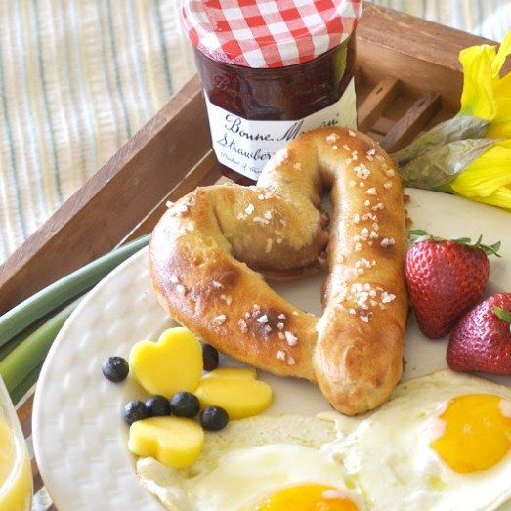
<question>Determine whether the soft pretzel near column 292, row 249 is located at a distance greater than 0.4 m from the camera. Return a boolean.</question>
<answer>true</answer>
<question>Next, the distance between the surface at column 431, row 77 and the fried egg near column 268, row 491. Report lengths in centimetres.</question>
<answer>31.8 cm</answer>
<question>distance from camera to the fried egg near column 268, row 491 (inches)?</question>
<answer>28.2 in</answer>
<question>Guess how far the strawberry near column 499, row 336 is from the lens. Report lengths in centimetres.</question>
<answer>75.4 cm</answer>
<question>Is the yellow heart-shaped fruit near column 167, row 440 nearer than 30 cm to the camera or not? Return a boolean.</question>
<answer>false</answer>
